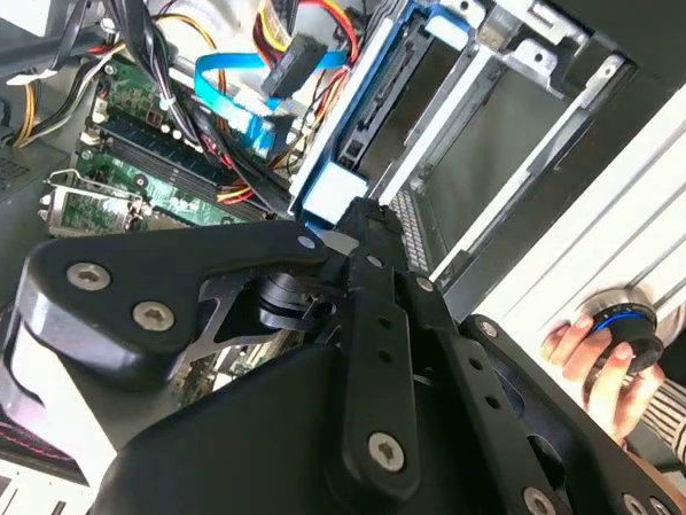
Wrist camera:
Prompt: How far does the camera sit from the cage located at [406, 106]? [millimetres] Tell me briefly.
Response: The cage located at [406, 106] sits about 194 mm away.

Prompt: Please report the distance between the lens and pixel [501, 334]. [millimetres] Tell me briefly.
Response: The camera is 120 mm from pixel [501, 334].

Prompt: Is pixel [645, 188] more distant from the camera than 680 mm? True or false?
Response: false

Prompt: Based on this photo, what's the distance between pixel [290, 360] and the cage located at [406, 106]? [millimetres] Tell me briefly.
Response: The distance is about 145 mm.

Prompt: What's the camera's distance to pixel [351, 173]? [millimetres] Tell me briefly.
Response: 206 mm from the camera.

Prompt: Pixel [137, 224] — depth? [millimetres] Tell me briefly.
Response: 383 mm.

